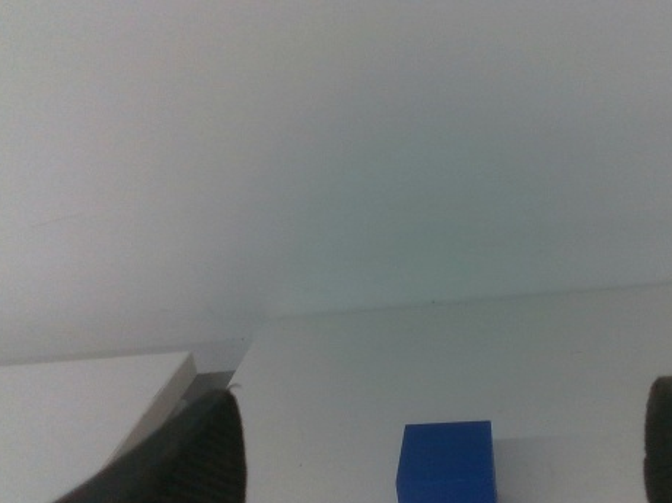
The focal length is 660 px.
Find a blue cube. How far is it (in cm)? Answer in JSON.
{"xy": [446, 487], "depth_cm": 33.7}
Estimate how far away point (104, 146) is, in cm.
59.9
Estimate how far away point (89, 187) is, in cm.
61.4
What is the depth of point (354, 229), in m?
0.62
